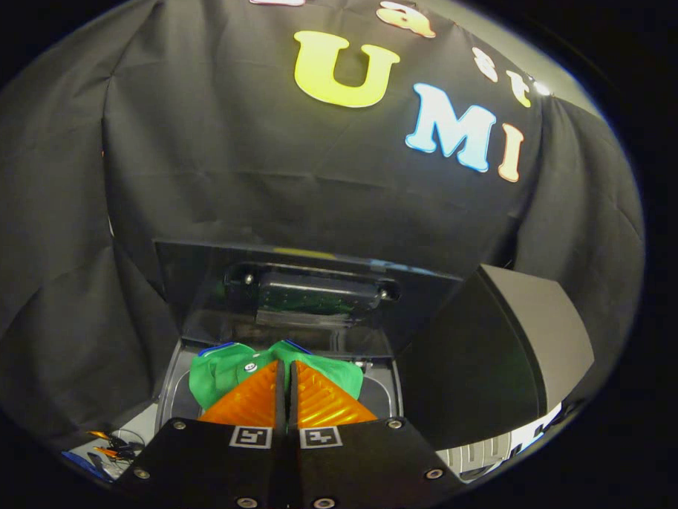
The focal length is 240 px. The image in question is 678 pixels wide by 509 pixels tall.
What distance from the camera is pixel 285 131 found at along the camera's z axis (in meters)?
0.589

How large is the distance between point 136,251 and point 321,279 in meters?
0.647

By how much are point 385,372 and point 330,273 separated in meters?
0.209

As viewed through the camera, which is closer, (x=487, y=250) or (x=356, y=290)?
(x=356, y=290)

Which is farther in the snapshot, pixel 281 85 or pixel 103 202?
pixel 281 85

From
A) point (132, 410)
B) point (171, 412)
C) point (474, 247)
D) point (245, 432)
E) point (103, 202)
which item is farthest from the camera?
point (474, 247)

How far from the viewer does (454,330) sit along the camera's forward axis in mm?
369

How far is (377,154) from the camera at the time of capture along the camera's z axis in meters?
0.710

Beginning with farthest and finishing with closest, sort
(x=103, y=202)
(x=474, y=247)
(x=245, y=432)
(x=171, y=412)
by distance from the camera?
(x=474, y=247) → (x=103, y=202) → (x=171, y=412) → (x=245, y=432)

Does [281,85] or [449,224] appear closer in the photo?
[281,85]

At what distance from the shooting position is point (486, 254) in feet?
3.427

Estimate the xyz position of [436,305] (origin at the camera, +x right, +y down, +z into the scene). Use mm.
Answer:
(139, 79, 316)

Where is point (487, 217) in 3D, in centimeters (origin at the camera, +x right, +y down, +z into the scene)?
(66.1, -18.6, 91.3)

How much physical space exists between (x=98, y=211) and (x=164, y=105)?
0.350m

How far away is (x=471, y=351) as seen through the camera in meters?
0.314

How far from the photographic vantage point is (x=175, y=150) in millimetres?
468

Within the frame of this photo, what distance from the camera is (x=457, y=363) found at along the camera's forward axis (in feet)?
1.087

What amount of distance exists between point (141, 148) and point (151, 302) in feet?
1.863

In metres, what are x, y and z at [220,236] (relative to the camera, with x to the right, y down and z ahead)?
(-0.361, -0.066, 0.681)

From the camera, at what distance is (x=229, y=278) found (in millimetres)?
242

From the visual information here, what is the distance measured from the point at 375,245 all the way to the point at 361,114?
52.1 cm

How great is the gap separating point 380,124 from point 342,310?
2.211 ft

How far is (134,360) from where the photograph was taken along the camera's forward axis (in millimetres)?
523
